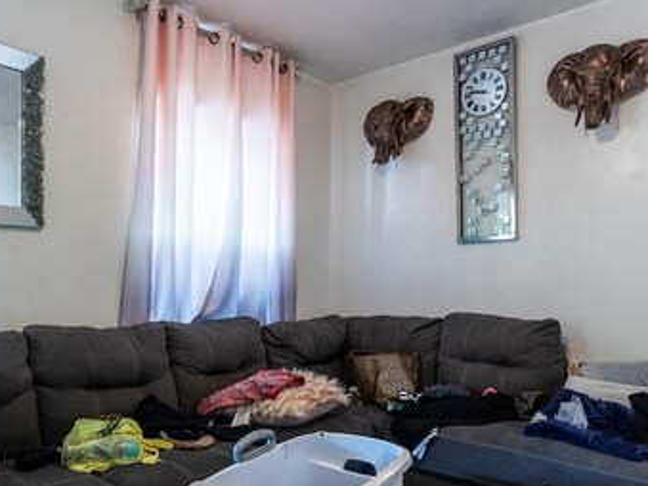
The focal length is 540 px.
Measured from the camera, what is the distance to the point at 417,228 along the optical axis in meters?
3.54

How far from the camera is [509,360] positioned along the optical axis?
8.80 feet

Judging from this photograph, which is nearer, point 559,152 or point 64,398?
point 64,398

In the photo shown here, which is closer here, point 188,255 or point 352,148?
point 188,255

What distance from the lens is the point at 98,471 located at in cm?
162

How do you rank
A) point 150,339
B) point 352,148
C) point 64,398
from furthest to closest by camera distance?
point 352,148 → point 150,339 → point 64,398

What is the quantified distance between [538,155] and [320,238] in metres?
1.45

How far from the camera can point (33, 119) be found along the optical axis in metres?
2.26

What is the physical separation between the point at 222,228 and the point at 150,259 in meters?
0.48

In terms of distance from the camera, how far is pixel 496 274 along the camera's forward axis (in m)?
3.21

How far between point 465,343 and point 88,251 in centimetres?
191

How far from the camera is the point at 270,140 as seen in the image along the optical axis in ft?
10.8

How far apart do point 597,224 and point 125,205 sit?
2378 mm

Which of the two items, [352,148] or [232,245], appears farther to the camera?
[352,148]

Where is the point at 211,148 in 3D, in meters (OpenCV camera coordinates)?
(-0.62, -0.50, 2.96)

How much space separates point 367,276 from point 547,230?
1.18 meters

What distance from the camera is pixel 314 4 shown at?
9.34 feet

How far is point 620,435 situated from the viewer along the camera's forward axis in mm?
1998

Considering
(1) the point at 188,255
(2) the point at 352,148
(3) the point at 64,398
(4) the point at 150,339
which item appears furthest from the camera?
(2) the point at 352,148

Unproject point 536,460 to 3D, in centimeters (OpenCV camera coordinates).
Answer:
(74, 77, 193)

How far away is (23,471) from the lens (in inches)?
62.9

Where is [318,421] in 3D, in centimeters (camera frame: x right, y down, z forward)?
(-3, 77, 228)

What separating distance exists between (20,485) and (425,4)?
9.03 feet
